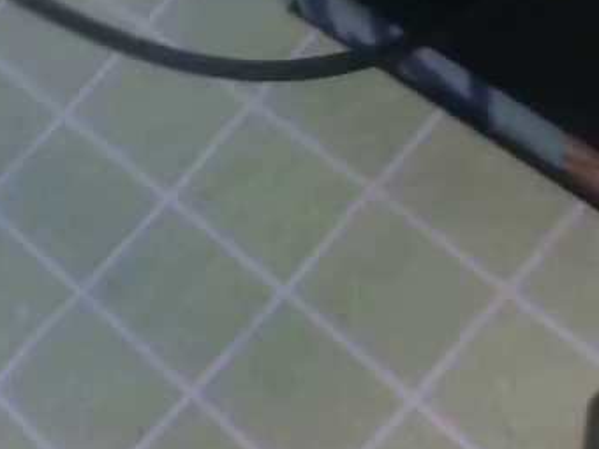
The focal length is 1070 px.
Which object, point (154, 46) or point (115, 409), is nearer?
point (115, 409)

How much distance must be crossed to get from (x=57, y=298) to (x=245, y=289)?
2.35 inches

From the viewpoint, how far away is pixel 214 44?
1.134 feet

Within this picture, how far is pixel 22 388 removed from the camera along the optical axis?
31.6cm

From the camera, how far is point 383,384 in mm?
295

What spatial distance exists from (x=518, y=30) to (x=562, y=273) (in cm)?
6.7

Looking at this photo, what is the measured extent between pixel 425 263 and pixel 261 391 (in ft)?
0.194

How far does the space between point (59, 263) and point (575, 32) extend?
164mm

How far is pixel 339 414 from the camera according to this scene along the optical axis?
0.294 metres

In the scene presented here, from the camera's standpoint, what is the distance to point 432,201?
12.27 inches

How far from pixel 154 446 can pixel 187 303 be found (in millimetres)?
43

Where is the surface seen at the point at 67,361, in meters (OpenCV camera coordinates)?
(-0.069, 0.041, 0.316)

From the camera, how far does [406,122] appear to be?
0.322 metres

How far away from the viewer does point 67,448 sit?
30.7 cm

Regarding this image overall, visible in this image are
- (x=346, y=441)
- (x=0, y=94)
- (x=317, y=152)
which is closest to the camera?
(x=346, y=441)

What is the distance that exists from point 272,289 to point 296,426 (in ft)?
0.136

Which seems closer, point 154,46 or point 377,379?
point 377,379

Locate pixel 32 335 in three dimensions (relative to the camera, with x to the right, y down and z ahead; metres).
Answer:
(-0.081, 0.034, 0.322)

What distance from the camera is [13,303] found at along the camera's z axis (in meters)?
0.327

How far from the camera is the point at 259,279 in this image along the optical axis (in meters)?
0.313

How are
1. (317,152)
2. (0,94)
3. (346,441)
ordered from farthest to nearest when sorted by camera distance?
(0,94) > (317,152) > (346,441)

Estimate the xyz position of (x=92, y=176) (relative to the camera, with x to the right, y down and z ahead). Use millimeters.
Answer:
(-65, -15, 337)
